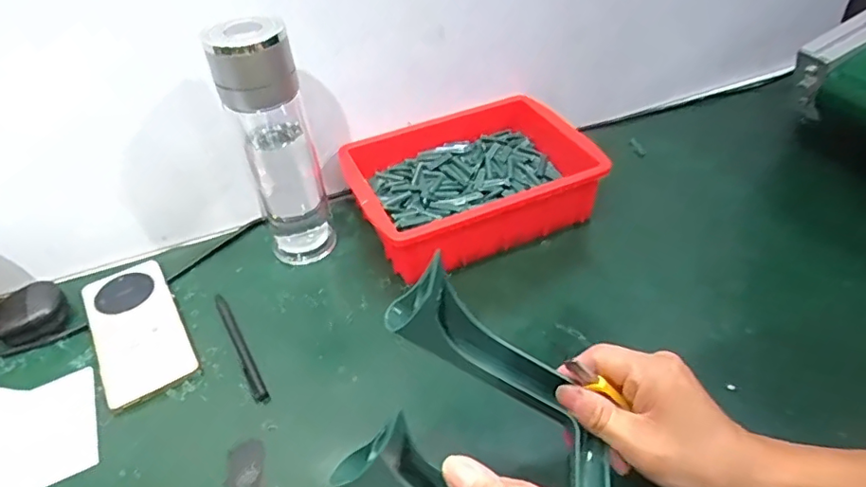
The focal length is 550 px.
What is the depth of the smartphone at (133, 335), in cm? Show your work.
Edge pixels: (110, 275), (156, 392)
Physical span across the line of sight ~ 11.7 cm
Span in the image = sqrt((156 - 110)**2 + (392 - 275)**2) = 126 px
Depth = focal length * physical span / span in the image = 550 * 11.7 / 126 = 51.1 cm
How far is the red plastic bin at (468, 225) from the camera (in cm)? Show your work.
Edge pixels: (365, 218), (593, 141)
Physical span across the line of sight ~ 26.2 cm
Span in the image = sqrt((593 - 365)**2 + (218 - 141)**2) = 241 px
Depth = focal length * physical span / span in the image = 550 * 26.2 / 241 = 59.8 cm
